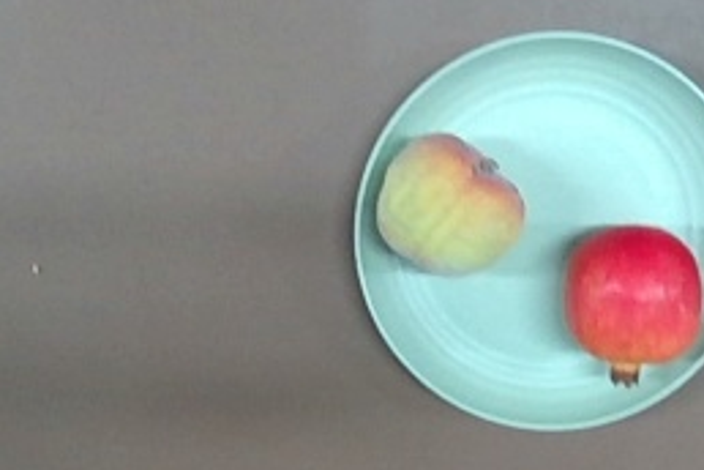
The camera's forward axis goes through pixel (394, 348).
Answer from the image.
- how far is the pomegranate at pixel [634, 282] from the camera along each axis (x right, y down, z forward)? give three numbers in millimeters.
= 123, -34, 543
